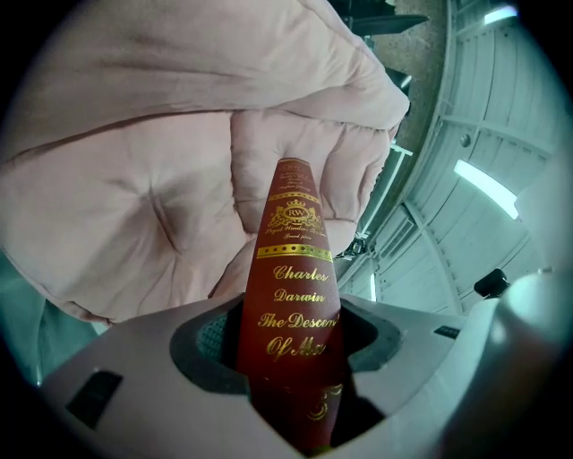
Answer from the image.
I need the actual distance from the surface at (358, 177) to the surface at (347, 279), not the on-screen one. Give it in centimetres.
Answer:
Approximately 463.2 centimeters.
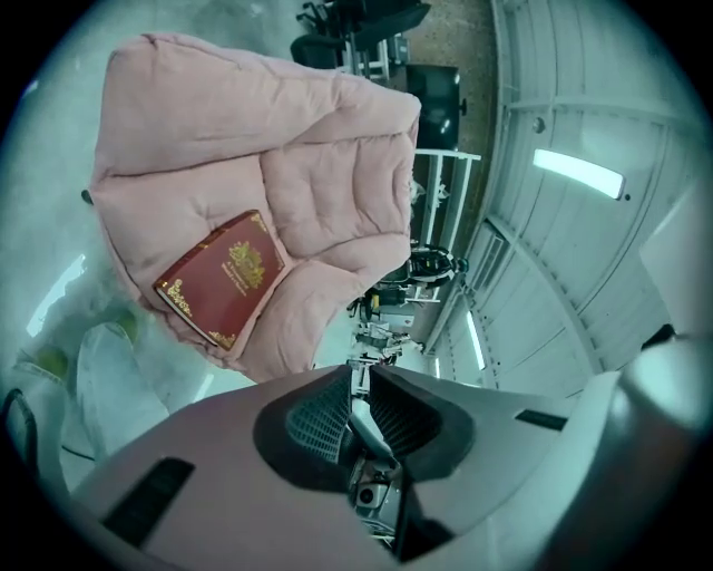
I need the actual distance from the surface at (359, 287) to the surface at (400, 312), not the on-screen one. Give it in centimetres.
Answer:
Approximately 365.7 centimeters.
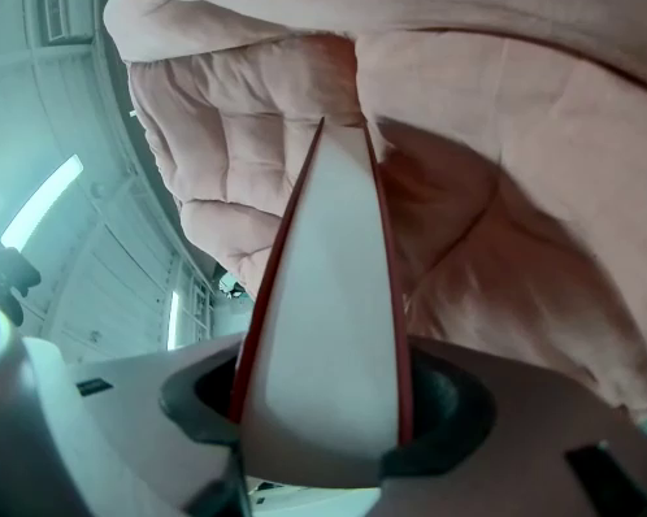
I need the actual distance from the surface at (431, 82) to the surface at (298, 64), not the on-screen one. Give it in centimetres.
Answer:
Approximately 17.5 centimeters.
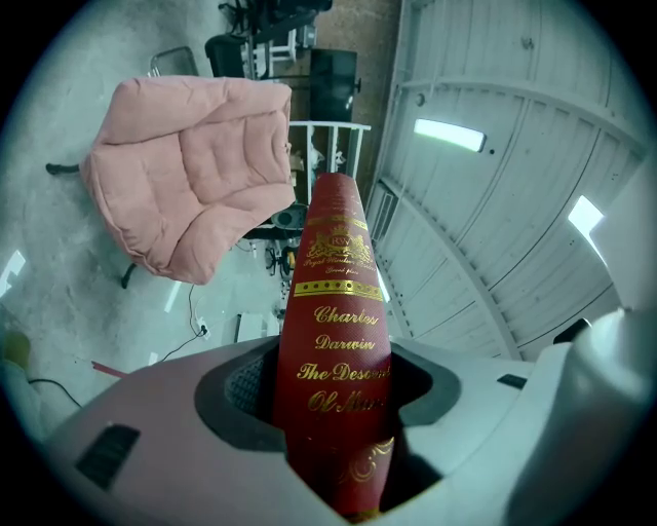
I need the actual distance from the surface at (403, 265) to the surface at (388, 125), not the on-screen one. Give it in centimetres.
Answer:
Approximately 282.5 centimeters.
